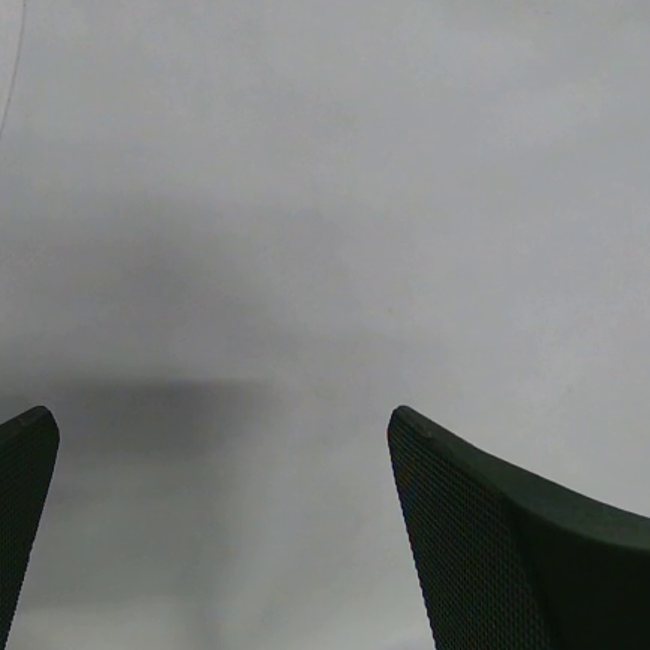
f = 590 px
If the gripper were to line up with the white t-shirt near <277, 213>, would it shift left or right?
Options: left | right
right

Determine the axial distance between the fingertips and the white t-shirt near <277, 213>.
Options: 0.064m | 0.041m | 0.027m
0.064m

